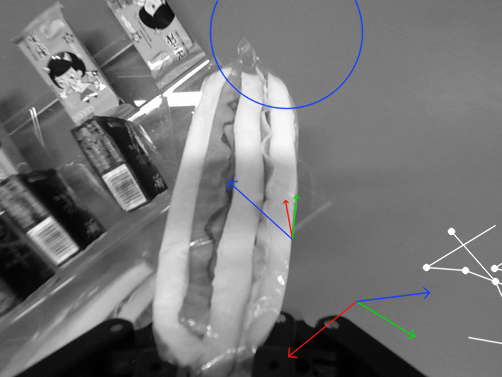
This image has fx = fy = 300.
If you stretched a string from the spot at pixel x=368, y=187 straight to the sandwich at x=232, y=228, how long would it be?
That's roughly 32.8 cm.

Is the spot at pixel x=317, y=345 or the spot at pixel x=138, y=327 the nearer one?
Pretty sure it's the spot at pixel x=317, y=345.

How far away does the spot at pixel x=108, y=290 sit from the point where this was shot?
20.2 cm or so.

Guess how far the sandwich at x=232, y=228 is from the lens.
The sandwich at x=232, y=228 sits about 10.3 cm away.

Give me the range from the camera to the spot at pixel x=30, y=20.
Looks like 32.7 cm.

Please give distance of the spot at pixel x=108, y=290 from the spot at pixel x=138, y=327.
They're about 3.2 cm apart.

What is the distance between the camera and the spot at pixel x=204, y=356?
The camera is 8.7 cm from the spot at pixel x=204, y=356.

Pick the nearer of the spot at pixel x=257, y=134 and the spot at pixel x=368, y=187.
The spot at pixel x=257, y=134, by the look of it.

